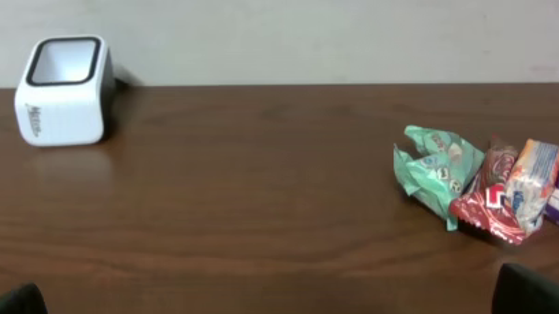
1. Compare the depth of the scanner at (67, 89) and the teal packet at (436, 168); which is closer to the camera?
The teal packet
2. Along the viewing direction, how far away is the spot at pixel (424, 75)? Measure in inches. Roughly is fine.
24 inches
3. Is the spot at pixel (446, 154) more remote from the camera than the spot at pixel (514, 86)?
No
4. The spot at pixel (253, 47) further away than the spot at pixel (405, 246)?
Yes
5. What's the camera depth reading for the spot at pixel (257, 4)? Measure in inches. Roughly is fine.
22 inches
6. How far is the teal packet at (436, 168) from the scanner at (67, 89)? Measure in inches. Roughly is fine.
14 inches
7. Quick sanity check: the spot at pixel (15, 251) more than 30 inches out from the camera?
No
